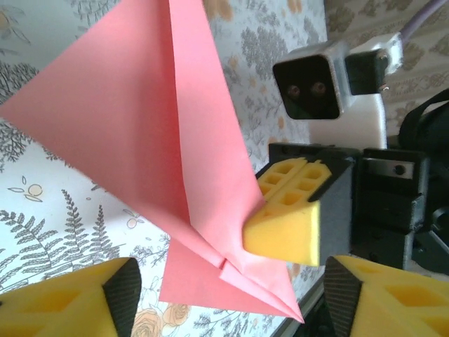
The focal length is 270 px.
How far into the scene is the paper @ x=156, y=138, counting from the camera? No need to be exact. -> 94mm
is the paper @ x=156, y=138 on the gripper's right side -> No
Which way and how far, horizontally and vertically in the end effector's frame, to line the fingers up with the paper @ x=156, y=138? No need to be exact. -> Left by 26mm; up by 40mm
